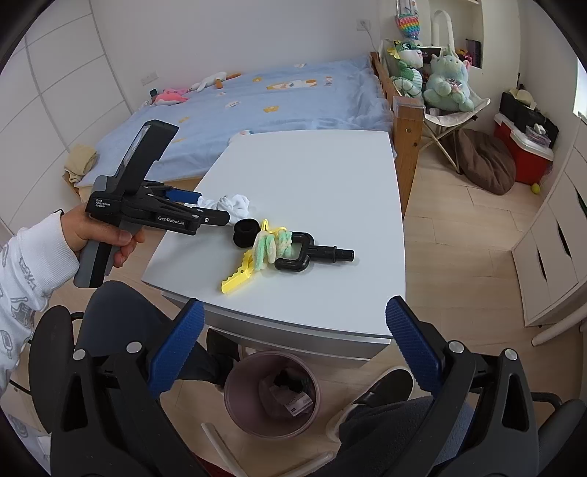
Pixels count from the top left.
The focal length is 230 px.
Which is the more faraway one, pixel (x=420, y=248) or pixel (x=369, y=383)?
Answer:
Pixel (x=420, y=248).
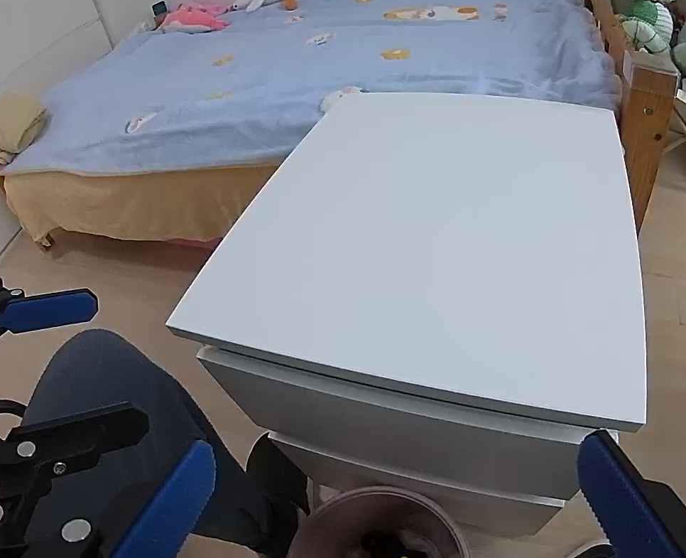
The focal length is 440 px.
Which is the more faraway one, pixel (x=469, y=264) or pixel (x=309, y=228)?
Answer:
Pixel (x=309, y=228).
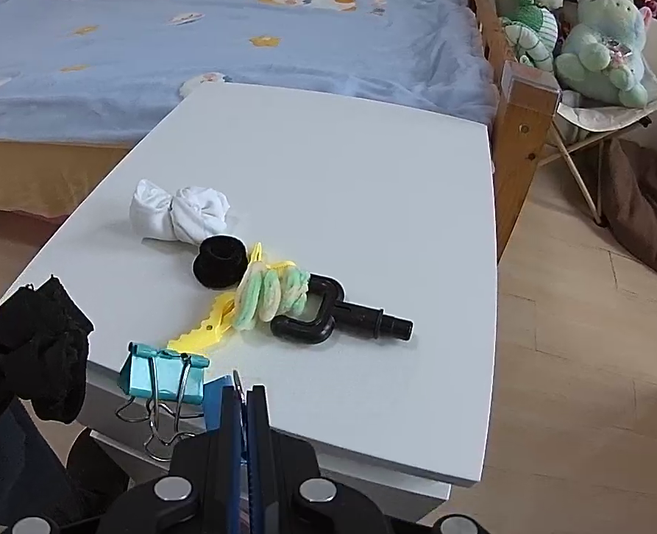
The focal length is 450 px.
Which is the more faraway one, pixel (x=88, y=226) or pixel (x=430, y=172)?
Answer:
Pixel (x=430, y=172).
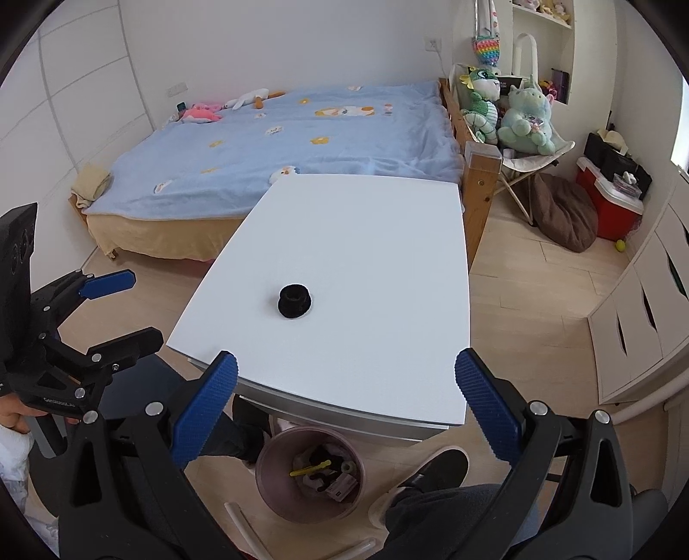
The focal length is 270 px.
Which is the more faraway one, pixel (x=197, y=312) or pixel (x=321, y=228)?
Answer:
Pixel (x=321, y=228).
